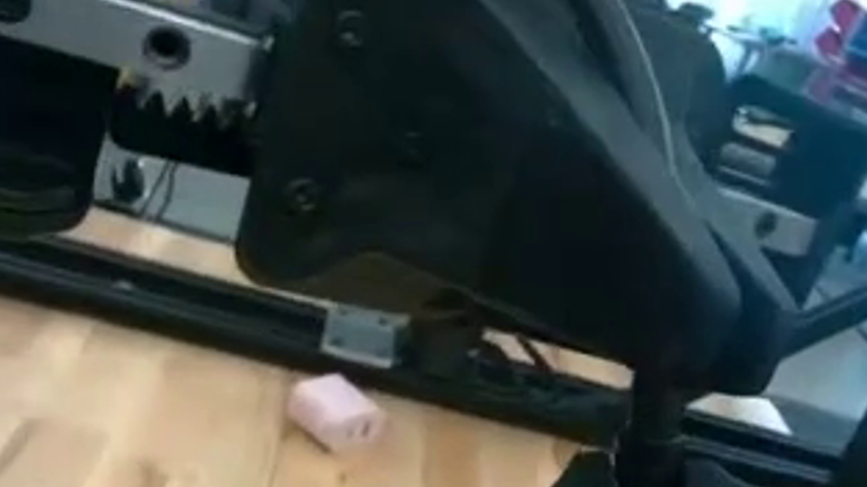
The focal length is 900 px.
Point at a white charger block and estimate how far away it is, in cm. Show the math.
Location: (342, 416)
Endpoints: (299, 382), (369, 442)
Apparent size = √((369 − 299)² + (442 − 382)²) = 92 px
Real size ≈ 5.6 cm
Depth = focal length × real size ÷ apparent size = 900 × 5.6 ÷ 92 = 54.8 cm
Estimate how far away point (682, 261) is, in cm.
9.4
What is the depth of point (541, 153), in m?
0.11
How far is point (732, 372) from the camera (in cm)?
9.1
